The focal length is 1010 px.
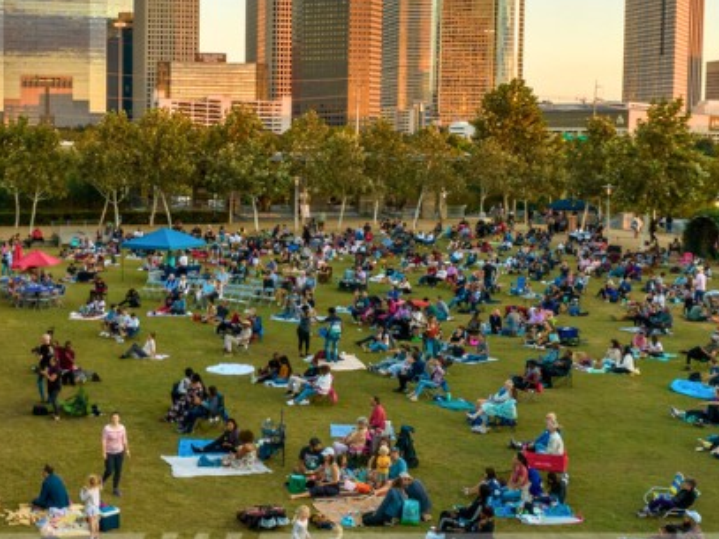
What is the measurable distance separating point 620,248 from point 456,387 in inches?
1411

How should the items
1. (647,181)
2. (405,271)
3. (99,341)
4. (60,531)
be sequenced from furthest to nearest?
1. (647,181)
2. (405,271)
3. (99,341)
4. (60,531)

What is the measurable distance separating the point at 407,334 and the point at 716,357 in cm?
774

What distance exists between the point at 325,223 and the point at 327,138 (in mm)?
6885

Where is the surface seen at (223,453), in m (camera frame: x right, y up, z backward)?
(-2.27, -3.04, -16.70)

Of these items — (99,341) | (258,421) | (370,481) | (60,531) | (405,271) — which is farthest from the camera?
(405,271)

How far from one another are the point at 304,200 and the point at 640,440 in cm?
5974

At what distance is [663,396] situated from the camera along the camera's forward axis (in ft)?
76.8

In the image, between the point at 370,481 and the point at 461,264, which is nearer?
the point at 370,481

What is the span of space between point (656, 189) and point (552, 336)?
33.4 meters

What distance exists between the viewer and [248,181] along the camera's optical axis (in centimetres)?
6714

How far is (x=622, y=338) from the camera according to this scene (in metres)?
30.7

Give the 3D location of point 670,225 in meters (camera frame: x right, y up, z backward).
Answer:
(21.82, 3.24, -76.86)

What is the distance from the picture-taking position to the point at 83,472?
1586 centimetres

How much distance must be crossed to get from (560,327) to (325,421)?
1152 centimetres

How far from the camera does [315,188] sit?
70935 millimetres

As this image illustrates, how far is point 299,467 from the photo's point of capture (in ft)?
54.4

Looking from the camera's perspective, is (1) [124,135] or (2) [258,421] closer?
(2) [258,421]

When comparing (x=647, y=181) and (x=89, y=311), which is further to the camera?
(x=647, y=181)

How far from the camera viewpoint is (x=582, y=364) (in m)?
26.1

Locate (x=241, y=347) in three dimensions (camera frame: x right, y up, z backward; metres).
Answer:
(-3.11, -2.02, -26.22)

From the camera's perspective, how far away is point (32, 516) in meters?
13.6

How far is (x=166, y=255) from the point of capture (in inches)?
1665
